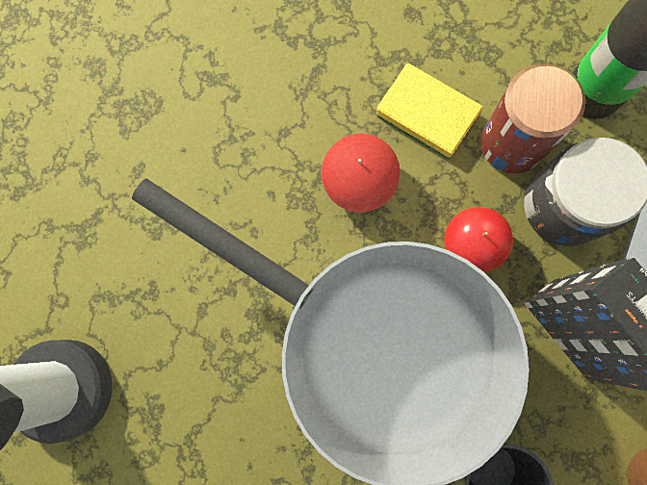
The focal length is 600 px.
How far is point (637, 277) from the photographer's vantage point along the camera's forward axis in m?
0.422

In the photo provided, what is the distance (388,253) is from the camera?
54.9 cm

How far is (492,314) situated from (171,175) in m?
0.364

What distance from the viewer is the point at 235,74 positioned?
2.183 ft

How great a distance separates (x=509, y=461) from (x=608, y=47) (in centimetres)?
38.7

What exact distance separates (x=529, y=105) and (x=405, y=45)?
19.4 cm

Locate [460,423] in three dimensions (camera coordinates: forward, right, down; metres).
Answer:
(0.588, 0.133, 0.177)

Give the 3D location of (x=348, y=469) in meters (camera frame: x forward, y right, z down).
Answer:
(0.485, 0.020, 0.183)

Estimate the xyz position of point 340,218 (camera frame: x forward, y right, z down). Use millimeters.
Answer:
(632, 18, -25)

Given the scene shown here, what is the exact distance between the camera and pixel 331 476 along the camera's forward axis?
0.594 metres

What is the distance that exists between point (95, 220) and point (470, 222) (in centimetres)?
39.7

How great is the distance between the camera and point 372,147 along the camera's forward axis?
1.872 ft

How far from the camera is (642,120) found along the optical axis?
0.624 meters

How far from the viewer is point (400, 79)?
624 millimetres

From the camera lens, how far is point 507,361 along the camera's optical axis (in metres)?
0.538

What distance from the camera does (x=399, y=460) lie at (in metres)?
0.564

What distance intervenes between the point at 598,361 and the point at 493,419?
3.99 inches

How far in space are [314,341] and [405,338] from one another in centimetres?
9.2
